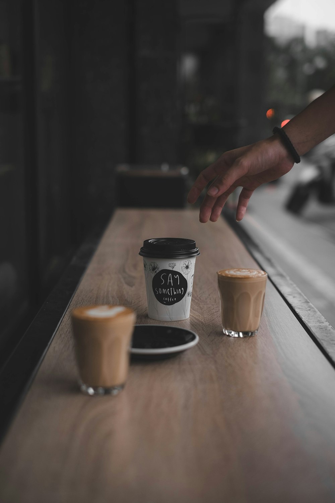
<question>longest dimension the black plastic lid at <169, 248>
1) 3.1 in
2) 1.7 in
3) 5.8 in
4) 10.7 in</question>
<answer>1</answer>
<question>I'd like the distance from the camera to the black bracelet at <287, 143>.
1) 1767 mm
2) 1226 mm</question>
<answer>2</answer>
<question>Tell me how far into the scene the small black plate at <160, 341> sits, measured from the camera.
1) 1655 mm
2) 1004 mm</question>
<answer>2</answer>
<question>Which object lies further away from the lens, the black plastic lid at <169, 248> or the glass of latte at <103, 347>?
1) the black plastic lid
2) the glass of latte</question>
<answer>1</answer>
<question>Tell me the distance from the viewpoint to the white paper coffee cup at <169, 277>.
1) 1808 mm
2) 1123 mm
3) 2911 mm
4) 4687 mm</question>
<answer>2</answer>
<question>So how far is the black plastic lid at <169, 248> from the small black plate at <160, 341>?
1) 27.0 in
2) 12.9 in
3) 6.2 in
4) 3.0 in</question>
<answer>3</answer>
